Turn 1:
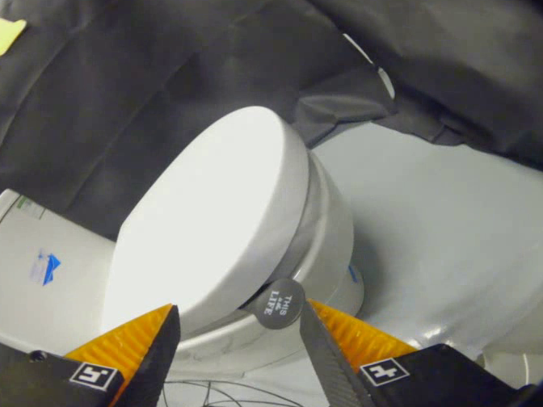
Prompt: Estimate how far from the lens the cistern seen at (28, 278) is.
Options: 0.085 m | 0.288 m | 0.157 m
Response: 0.288 m

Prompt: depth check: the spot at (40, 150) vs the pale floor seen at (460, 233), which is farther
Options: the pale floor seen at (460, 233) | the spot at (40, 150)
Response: the spot at (40, 150)

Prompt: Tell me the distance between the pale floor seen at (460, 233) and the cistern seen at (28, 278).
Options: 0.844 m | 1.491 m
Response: 0.844 m

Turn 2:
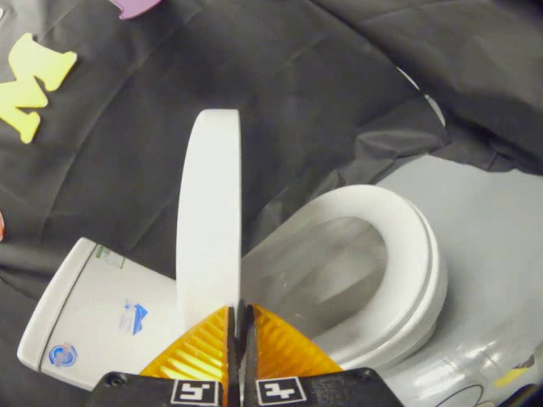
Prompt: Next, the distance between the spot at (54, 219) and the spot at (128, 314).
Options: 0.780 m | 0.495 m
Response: 0.780 m

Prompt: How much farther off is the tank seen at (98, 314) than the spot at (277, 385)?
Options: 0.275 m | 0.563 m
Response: 0.275 m

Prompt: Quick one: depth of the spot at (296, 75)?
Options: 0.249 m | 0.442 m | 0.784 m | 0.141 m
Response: 0.784 m

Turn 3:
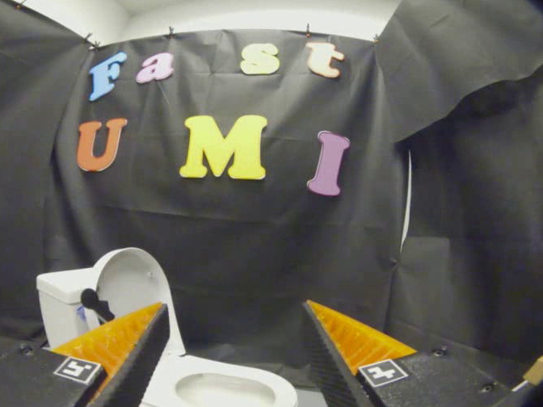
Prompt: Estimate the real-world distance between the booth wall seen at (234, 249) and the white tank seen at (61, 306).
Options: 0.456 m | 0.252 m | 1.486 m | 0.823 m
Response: 0.823 m

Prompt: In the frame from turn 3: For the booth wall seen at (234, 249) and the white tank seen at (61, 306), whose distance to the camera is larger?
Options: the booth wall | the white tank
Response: the booth wall

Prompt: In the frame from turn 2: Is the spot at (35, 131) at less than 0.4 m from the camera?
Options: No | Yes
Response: No

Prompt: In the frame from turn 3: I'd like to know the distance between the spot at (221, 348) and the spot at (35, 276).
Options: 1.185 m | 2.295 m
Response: 1.185 m

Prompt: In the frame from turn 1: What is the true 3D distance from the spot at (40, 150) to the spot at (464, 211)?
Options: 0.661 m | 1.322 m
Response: 1.322 m

